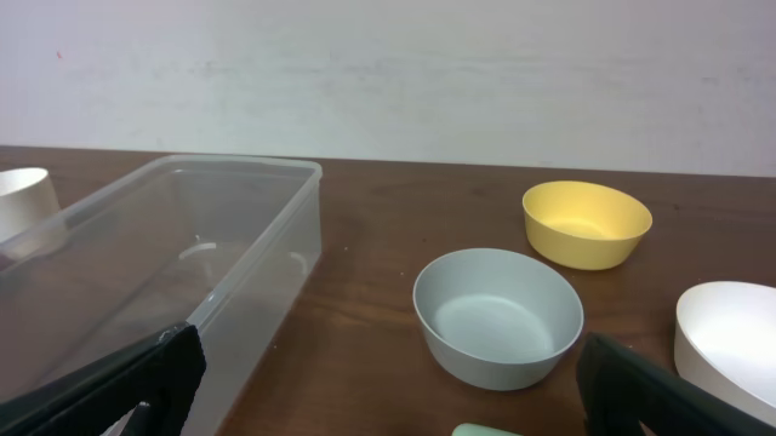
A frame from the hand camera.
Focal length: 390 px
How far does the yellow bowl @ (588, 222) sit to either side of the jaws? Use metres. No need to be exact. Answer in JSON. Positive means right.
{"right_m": 0.23}
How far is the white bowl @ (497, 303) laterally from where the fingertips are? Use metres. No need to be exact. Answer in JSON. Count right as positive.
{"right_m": 0.10}
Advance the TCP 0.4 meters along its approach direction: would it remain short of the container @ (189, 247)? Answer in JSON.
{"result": false}
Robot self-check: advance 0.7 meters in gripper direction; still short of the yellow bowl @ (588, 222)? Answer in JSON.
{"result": false}
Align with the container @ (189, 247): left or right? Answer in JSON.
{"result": "left"}
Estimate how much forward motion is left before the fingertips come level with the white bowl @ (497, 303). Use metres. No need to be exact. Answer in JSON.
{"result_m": 0.21}
